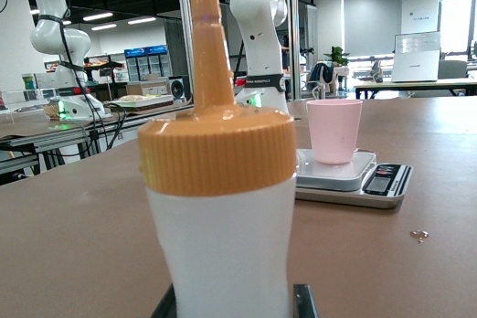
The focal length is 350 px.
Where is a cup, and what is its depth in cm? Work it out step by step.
Pixel: (333, 118)
Edges: (310, 132), (357, 132)
Size in pixels = 357 - 310 = 47 px
Actual size: about 6.4 cm
Depth = focal length * actual size / size in pixels = 350 * 6.4 / 47 = 47.7 cm
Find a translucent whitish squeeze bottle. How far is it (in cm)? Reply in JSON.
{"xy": [219, 164], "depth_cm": 9.3}
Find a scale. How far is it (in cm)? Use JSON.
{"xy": [361, 182], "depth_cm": 45.1}
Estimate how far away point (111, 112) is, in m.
1.72
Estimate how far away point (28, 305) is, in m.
0.29
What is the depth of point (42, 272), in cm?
33.7
